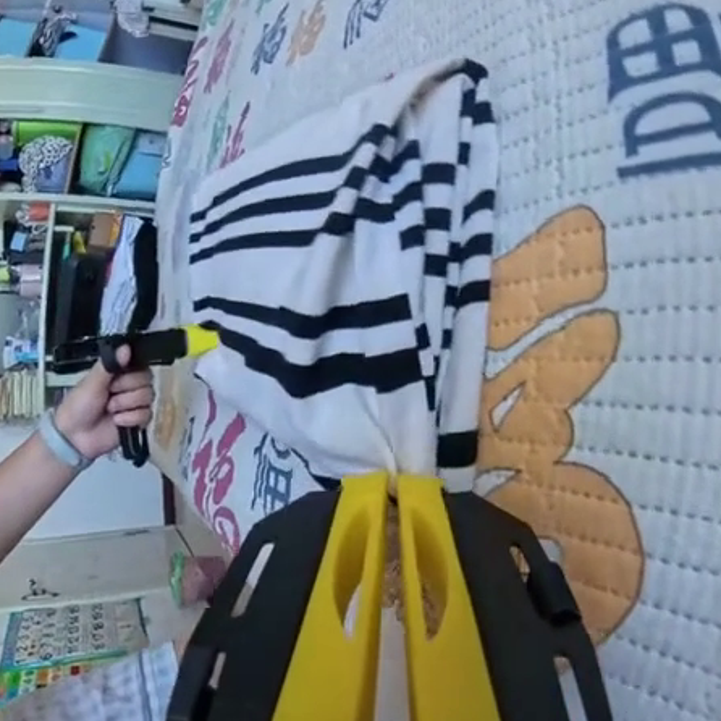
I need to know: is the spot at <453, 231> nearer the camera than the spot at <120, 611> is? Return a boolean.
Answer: true
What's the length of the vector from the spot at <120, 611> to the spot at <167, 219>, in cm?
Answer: 173.8
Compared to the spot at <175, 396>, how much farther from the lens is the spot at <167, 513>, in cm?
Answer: 211.6
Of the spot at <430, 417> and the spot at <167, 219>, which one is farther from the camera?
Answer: spot at <167, 219>
